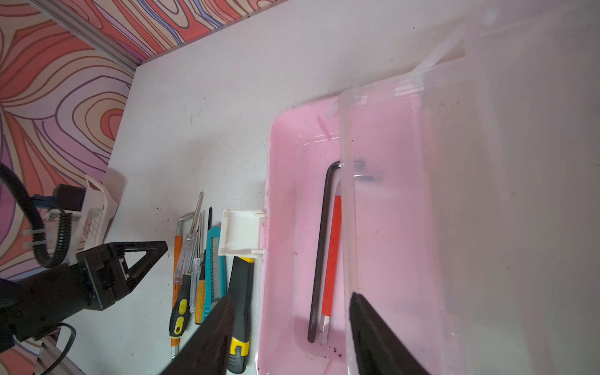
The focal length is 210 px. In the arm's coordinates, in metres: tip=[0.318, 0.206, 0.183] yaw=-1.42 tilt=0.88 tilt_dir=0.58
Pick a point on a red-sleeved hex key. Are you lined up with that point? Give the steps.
Red-sleeved hex key: at (333, 259)
Going straight down, the gripper lands at: (353, 277)
Error right in the image ≈ -0.020 m
Error up in the image ≈ 0.018 m
Image right, in the arm's axes = (cos(yaw), sin(yaw)) = (cos(-1.42), sin(-1.42)) = (0.150, -0.989)
Image up, in the arm's axes = (-sin(yaw), cos(yaw)) = (0.989, 0.150)
Move = error right * image right + error up * image up = -0.020 * (0.150, -0.989) + 0.018 * (0.989, 0.150) = (0.015, 0.022) m
Target = tip + move = (0.318, 0.206) + (0.015, 0.022) = (0.333, 0.228) m
Distance to move = sqrt(0.015^2 + 0.022^2) = 0.027 m
Lined up (within 0.02 m)? 0.027 >= 0.02, so no
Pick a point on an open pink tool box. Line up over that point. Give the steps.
Open pink tool box: at (279, 208)
Going straight down, the gripper lands at: (353, 277)
Error right in the image ≈ -0.070 m
Error up in the image ≈ 0.072 m
Image right, in the arm's axes = (cos(yaw), sin(yaw)) = (cos(-1.42), sin(-1.42)) = (0.150, -0.989)
Image up, in the arm's axes = (-sin(yaw), cos(yaw)) = (0.989, 0.150)
Move = error right * image right + error up * image up = -0.070 * (0.150, -0.989) + 0.072 * (0.989, 0.150) = (0.061, 0.080) m
Target = tip + move = (0.318, 0.206) + (0.061, 0.080) = (0.379, 0.286) m
Distance to move = sqrt(0.061^2 + 0.080^2) = 0.101 m
Lined up to begin with (within 0.02 m)? 0.101 >= 0.02, so no
